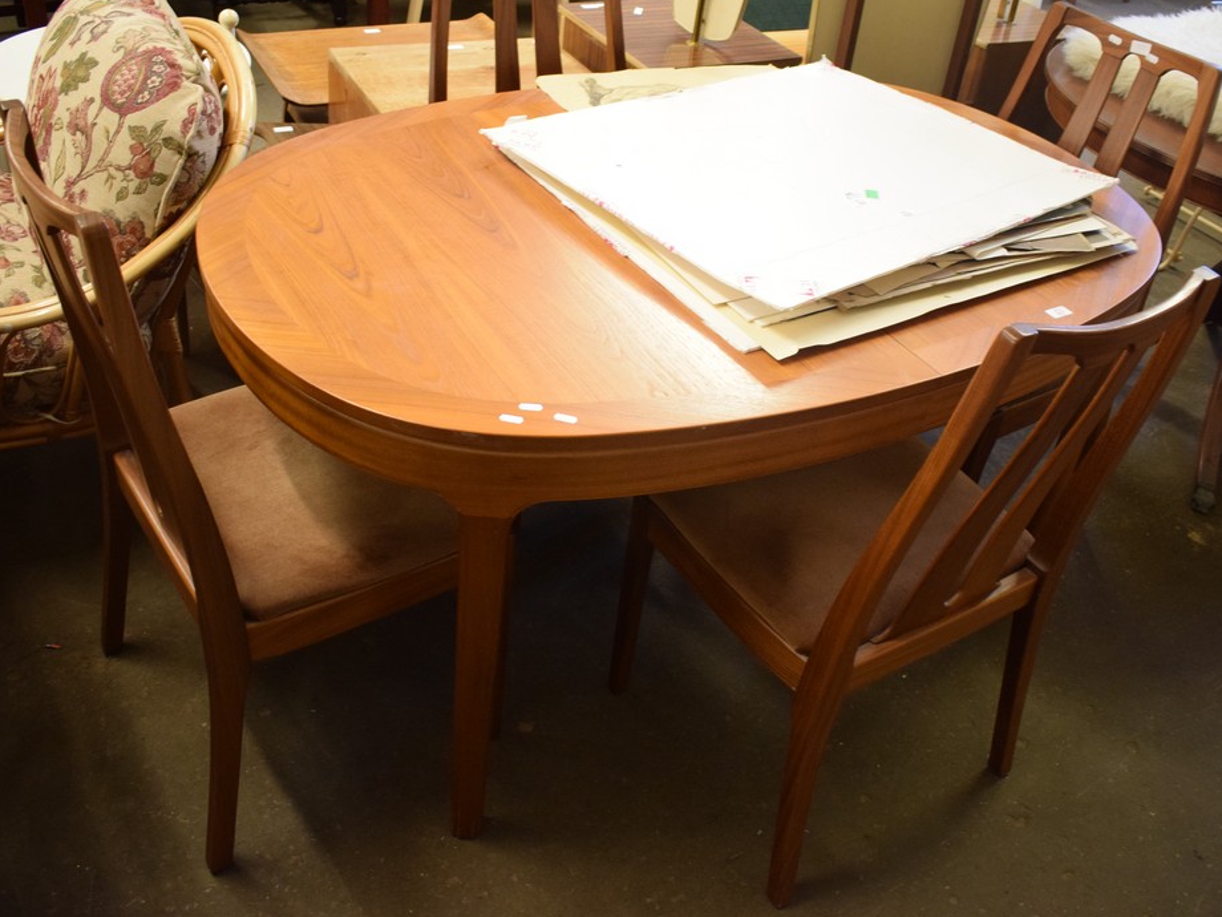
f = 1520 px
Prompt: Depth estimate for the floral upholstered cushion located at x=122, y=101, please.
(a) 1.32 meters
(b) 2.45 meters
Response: b

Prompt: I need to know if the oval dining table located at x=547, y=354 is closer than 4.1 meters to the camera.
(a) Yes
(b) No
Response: a

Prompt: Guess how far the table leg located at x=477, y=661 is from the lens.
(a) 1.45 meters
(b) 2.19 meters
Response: b

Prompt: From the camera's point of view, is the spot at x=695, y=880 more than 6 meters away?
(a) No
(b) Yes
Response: a

